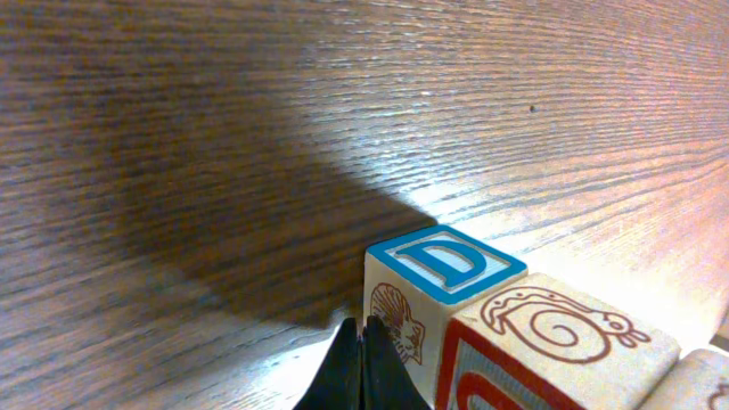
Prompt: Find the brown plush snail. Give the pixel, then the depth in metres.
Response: I can't see the brown plush snail here.

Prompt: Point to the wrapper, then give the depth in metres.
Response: I don't see a wrapper.

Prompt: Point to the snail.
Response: (555,337)

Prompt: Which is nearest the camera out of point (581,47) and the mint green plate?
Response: No mint green plate in view, so I can't say.

